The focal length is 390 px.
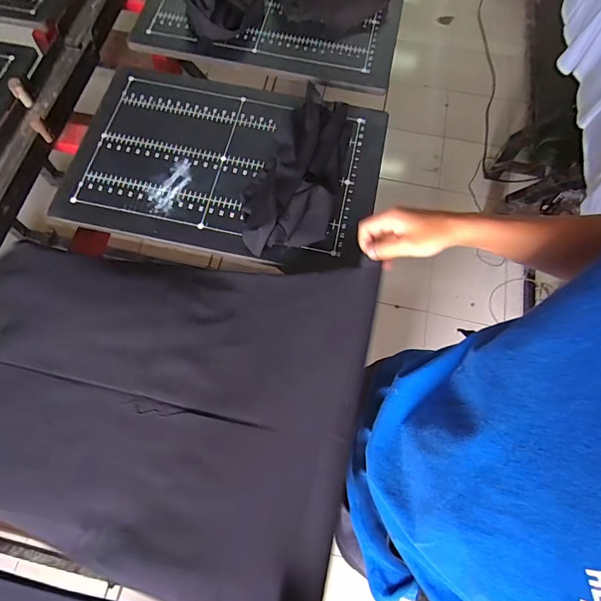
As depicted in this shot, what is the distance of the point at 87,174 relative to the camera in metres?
0.761

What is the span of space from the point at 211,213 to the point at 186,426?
395 mm

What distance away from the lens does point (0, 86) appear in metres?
0.828

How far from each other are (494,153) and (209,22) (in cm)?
170.9

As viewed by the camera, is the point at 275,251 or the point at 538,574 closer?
the point at 538,574

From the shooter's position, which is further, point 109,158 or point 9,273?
point 109,158

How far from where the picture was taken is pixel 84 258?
67.4 cm

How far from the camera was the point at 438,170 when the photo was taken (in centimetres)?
198.4

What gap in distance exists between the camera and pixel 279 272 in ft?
2.302

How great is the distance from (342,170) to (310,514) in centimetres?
61.1

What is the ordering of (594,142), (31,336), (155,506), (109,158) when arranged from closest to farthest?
(155,506) < (31,336) < (109,158) < (594,142)

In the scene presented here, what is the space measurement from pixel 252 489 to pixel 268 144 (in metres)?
0.651

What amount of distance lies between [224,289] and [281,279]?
10.4 centimetres

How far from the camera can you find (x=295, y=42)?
935 mm

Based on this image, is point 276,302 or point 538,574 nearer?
point 538,574

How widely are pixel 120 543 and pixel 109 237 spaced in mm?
510

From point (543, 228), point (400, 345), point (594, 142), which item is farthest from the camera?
point (400, 345)

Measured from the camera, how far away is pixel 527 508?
25.9 centimetres

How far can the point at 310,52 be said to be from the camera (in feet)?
3.043

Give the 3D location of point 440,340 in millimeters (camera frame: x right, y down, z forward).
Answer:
(574, 169, 1672)

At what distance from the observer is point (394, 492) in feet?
1.340

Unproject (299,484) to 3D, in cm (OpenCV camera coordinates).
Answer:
(-0.3, 25.1, 52.9)

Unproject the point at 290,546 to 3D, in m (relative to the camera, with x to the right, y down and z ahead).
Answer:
(-0.014, 0.311, 0.488)
